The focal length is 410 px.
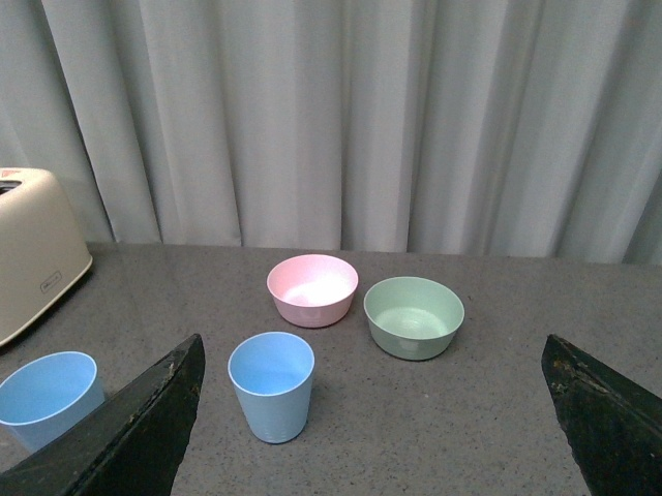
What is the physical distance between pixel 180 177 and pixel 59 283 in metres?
0.224

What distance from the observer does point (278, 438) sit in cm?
37.7

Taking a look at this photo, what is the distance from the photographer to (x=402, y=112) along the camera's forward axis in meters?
0.578

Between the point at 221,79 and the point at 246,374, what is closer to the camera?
the point at 246,374

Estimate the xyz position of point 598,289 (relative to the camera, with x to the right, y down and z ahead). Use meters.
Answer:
(0.392, 0.054, 0.600)

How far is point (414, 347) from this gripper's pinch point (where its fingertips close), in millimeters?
371

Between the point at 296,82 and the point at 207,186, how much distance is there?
0.704 ft

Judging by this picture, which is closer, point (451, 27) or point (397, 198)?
point (451, 27)

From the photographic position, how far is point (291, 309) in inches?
19.89

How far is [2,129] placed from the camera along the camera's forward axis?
61.3 cm

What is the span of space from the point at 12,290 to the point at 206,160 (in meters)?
0.298

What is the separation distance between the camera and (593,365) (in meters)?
0.085

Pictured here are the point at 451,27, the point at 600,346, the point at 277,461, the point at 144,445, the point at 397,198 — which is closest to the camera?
the point at 144,445

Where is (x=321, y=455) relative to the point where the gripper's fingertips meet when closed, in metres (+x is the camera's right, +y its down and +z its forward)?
(-0.018, 0.164, 0.276)

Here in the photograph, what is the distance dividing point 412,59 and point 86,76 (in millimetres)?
437

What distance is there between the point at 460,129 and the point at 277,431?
1.595 feet

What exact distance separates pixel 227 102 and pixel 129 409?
0.594m

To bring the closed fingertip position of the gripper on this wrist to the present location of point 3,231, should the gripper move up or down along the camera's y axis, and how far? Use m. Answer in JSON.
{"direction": "up", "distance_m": 0.047}

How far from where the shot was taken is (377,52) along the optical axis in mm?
551

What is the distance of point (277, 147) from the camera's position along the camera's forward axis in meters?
0.615

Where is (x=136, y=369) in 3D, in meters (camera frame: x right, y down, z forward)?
(-0.224, 0.133, 0.468)

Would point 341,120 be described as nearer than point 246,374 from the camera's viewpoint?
No

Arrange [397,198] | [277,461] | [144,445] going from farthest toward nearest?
[397,198] > [277,461] > [144,445]

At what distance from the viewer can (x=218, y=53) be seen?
563 millimetres

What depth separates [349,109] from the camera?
0.608 meters

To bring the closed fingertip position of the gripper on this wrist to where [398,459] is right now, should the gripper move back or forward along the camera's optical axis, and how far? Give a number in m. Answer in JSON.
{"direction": "forward", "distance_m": 0.272}

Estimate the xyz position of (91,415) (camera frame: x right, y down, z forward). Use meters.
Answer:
(-0.042, 0.029, 0.071)
